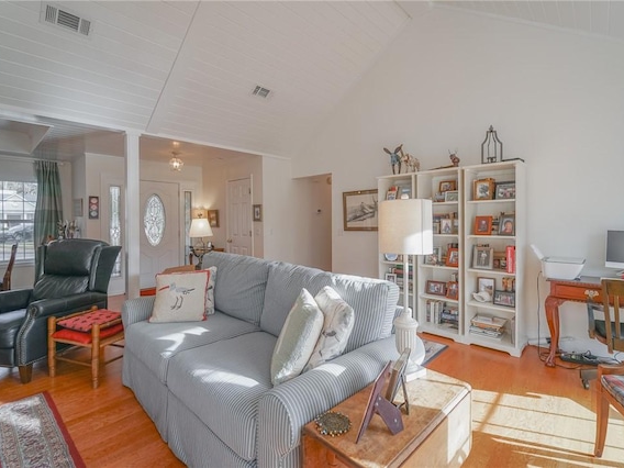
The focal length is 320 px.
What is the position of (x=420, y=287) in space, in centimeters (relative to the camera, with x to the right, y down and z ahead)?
(125, 62, 374)

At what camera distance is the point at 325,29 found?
3.56 m

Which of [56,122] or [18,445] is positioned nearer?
[18,445]

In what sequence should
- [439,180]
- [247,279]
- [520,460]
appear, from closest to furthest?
[520,460]
[247,279]
[439,180]

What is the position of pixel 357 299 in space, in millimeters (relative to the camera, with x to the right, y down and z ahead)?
(245, 353, 1738)

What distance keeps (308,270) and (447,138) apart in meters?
2.69

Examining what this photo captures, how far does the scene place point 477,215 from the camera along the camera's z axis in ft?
11.2

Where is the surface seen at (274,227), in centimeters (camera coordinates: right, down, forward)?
(-64, -10, 543)

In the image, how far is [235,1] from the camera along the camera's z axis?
293cm

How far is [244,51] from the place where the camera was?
11.3 feet

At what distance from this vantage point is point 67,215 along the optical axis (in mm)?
5437

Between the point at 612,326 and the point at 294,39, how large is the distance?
152 inches

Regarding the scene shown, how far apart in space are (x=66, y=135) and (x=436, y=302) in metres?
5.04

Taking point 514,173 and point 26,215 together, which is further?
point 26,215

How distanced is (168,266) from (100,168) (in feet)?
6.77

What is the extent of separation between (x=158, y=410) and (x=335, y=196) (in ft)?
12.0

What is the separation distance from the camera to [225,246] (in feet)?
20.2

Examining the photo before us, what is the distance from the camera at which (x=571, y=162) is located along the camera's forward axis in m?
3.05

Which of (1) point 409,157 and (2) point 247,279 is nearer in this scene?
(2) point 247,279

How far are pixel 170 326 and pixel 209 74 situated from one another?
2722mm

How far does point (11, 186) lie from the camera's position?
499cm

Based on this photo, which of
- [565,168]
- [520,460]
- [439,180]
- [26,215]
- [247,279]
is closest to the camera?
[520,460]

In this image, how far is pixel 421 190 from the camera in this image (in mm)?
3799
